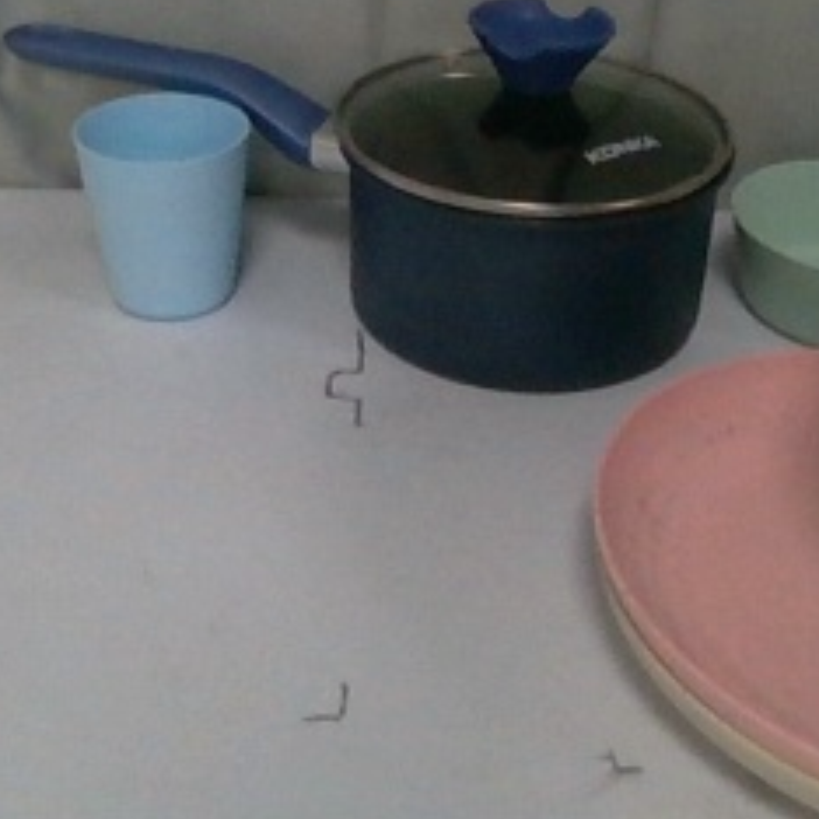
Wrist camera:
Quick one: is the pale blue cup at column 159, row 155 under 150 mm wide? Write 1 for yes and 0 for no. 1
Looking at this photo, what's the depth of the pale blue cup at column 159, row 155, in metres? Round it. 0.63 m
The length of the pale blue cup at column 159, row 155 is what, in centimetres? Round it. 10 cm
